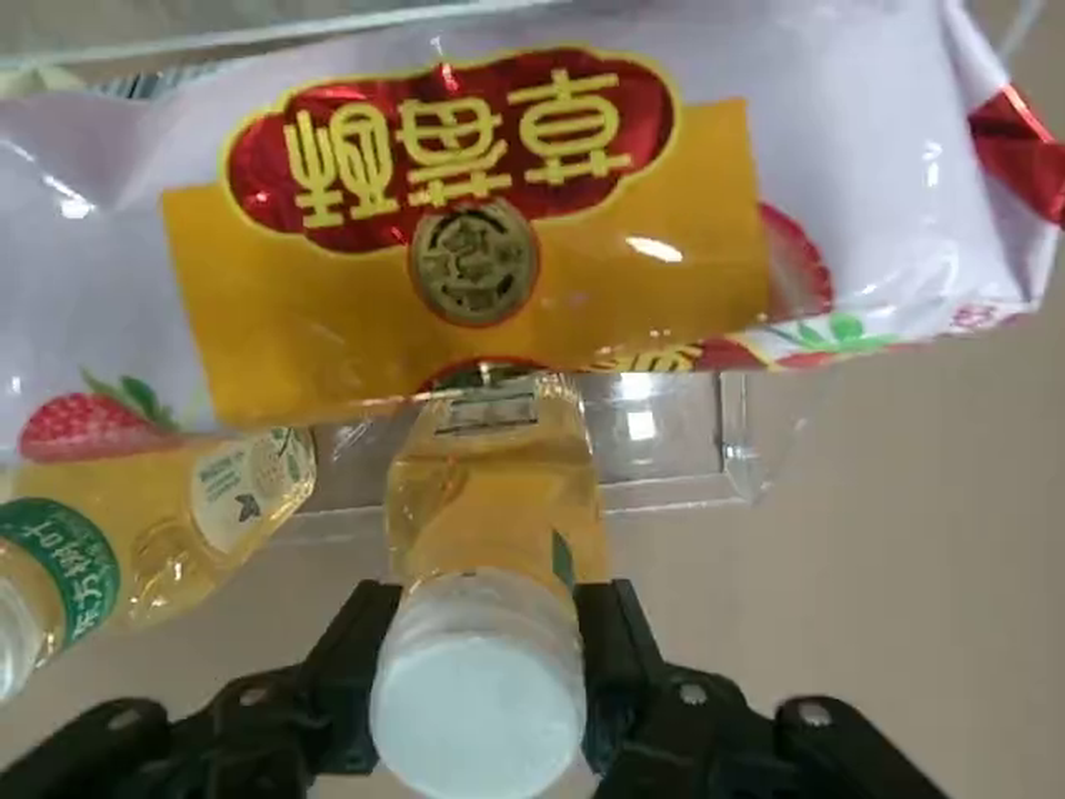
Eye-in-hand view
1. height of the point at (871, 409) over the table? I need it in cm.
0.0cm
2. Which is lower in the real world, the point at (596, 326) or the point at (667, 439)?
The point at (667, 439)
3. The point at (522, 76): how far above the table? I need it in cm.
16.9cm
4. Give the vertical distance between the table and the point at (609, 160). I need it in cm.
17.3cm
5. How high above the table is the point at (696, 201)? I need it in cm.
17.4cm
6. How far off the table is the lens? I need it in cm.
26.6cm
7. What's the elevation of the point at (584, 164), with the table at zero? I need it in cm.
17.3cm
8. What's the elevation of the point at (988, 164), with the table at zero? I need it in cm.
16.7cm
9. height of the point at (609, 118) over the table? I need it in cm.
17.2cm
